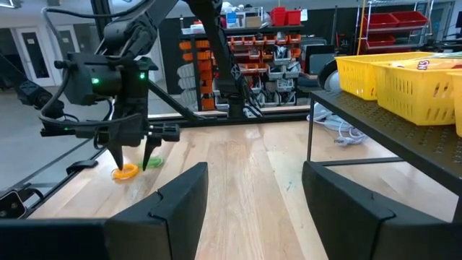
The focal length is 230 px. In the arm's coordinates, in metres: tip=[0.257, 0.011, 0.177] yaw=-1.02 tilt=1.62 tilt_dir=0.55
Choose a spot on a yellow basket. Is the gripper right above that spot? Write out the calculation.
Yellow basket: at (414, 91)
Where the gripper would land: below the image
Error right in the image ≈ 0.171 m
Error up in the image ≈ 0.132 m
Image right, in the arm's axes = (cos(yaw), sin(yaw)) = (cos(-1.02), sin(-1.02)) = (0.523, -0.852)
Image up, in the arm's axes = (-sin(yaw), cos(yaw)) = (0.852, 0.523)
Move = error right · image right + error up · image up = 0.171 · (0.523, -0.852) + 0.132 · (0.852, 0.523) = (0.202, -0.077) m
New position = tip + move = (0.257, 0.011) + (0.202, -0.077) = (0.459, -0.066) m
Length of the move = √(0.202² + (-0.077)²) = 0.216 m
Lined up (within 0.02 m)? 0.216 ≥ 0.02, so no
